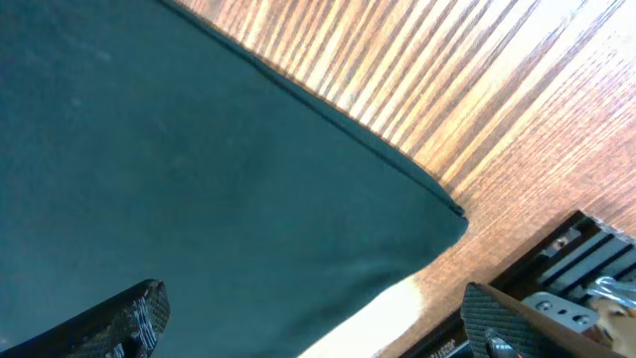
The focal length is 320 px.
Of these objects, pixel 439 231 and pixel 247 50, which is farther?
pixel 439 231

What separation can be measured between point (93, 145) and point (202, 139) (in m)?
0.058

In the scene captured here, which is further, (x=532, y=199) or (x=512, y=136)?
(x=532, y=199)

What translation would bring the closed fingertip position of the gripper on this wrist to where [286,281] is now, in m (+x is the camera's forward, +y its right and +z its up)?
(0.140, -0.020, -0.041)

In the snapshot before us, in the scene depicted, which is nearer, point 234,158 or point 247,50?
point 247,50

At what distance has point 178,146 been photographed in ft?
0.563

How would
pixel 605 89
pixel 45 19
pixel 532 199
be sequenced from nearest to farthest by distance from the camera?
pixel 45 19
pixel 605 89
pixel 532 199

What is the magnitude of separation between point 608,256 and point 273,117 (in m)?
0.225

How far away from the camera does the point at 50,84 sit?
15.1cm

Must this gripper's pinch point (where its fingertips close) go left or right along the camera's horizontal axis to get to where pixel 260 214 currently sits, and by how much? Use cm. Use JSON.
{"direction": "left", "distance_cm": 3.3}

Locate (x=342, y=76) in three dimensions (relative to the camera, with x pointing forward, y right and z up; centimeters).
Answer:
(15.4, 1.3, 4.9)

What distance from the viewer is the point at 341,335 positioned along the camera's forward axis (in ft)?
0.903

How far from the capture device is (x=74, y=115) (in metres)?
0.160

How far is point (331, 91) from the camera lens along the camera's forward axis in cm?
15.9

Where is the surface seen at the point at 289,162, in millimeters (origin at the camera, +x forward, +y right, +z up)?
(179, -14, 8)

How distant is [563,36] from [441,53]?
0.056 meters

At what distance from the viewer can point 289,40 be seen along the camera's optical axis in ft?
0.475

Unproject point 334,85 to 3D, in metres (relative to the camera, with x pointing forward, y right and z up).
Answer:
(0.157, 0.009, 0.045)

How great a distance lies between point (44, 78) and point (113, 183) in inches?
2.41

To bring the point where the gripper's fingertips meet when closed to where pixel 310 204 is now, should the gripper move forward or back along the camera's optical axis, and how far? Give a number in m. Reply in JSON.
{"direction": "forward", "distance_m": 0.101}

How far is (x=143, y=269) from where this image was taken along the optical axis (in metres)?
0.223

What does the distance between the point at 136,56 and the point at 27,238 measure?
149 mm

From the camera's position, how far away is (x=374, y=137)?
172 millimetres

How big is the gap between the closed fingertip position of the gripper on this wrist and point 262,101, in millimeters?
101

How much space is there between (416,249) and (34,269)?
0.262 metres

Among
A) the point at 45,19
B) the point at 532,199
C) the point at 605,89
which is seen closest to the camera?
the point at 45,19

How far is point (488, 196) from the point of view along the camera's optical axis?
0.650ft
